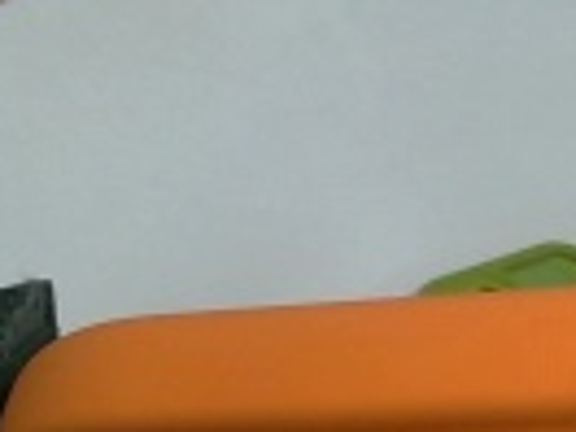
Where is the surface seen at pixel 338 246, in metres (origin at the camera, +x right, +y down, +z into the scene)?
(0.018, 0.011, 0.335)

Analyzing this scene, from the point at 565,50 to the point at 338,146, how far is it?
0.446ft

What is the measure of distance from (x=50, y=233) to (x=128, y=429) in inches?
10.40

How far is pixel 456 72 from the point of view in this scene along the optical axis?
1.369 feet

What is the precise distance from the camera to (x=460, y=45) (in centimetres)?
43.2

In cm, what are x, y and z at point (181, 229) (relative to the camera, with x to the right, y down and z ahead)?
(-3.7, 0.5, 33.4)

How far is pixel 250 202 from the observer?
13.67 inches

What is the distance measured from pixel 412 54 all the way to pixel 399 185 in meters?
0.086

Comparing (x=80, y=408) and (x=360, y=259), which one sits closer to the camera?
(x=80, y=408)

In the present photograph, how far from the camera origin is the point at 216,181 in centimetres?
35.3

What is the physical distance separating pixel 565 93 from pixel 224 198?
0.544ft

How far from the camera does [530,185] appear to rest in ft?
1.214

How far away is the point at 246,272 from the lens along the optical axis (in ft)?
1.060

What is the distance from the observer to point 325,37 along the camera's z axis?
1.392 ft

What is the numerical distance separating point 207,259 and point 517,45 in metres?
0.197

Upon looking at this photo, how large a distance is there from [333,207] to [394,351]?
0.278 m

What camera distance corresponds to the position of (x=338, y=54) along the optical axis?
1.365 ft

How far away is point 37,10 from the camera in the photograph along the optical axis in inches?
16.31

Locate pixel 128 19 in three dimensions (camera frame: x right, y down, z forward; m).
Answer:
(-0.068, -0.084, 0.418)
